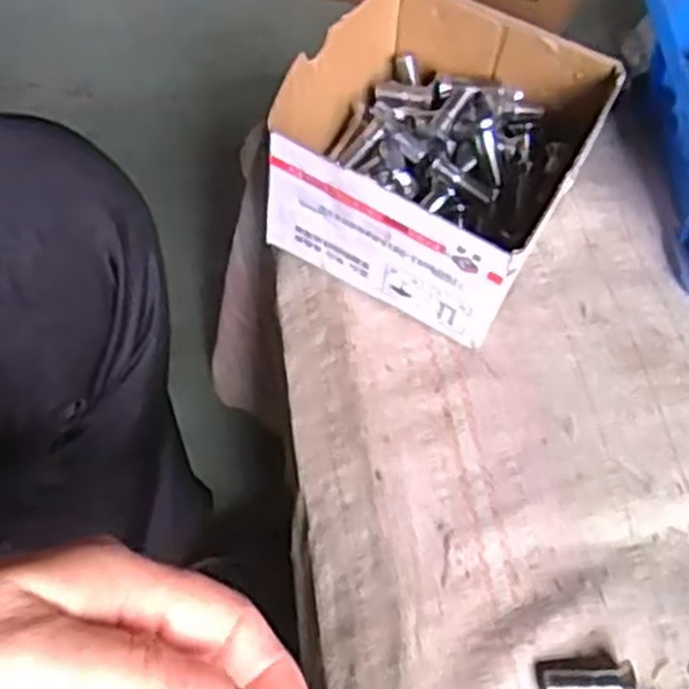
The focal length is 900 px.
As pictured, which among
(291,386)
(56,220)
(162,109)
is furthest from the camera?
(162,109)

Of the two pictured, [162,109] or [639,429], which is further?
[162,109]

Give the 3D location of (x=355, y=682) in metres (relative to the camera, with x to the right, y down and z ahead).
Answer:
(0.004, 0.138, 0.378)

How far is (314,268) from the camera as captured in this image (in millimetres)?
476

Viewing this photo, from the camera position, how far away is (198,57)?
3.359 ft

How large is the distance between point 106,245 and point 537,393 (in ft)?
0.729

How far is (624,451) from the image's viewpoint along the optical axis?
43.5 cm

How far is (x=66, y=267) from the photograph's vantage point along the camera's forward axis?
363mm

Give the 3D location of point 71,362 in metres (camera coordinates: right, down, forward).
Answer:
(-0.114, 0.007, 0.374)

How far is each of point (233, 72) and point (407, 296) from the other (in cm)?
65.1

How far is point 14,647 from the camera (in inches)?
8.15

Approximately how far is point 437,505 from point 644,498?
3.77 inches

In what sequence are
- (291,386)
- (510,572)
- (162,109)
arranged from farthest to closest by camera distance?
(162,109) > (291,386) > (510,572)

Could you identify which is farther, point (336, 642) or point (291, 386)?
point (291, 386)

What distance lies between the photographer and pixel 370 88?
51.1 cm

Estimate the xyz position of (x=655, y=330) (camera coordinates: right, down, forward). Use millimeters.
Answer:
(160, -8, 469)

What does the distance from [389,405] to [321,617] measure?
0.335ft

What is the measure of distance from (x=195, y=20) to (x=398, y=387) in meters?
0.767

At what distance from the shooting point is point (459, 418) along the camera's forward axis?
17.26 inches

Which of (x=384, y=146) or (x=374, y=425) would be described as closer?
(x=374, y=425)

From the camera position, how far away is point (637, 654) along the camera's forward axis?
0.388 m

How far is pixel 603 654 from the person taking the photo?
388 millimetres

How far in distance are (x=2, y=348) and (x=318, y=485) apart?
15.5 centimetres
